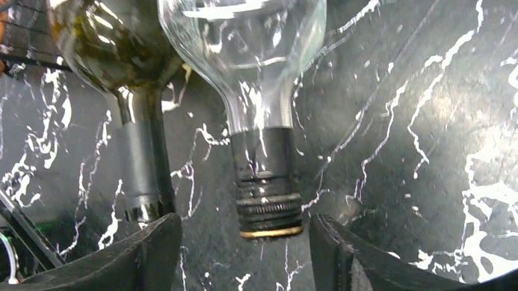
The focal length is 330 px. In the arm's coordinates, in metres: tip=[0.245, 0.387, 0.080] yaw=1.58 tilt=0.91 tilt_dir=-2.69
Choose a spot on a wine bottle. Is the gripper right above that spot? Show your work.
Wine bottle: at (262, 90)
Spot straight below the gripper: (245, 221)
Offset right in the picture ≈ 0.012 m
Offset up in the picture ≈ 0.057 m
Picture right, in the arm's axes = (cos(yaw), sin(yaw)) = (cos(1.58), sin(1.58)) = (-0.009, 1.000)
Picture up, in the arm's axes = (-sin(yaw), cos(yaw)) = (-1.000, -0.009)
Move = offset right · picture right + offset up · picture up = 0.012 · (-0.009, 1.000) + 0.057 · (-1.000, -0.009) = (-0.057, 0.011) m
Goal = tip + move = (0.245, 0.387) + (-0.057, 0.011) = (0.188, 0.398) m
Distance to move = √((-0.057)² + 0.011²) = 0.058 m
Lined up (within 0.02 m)? 0.058 ≥ 0.02, so no
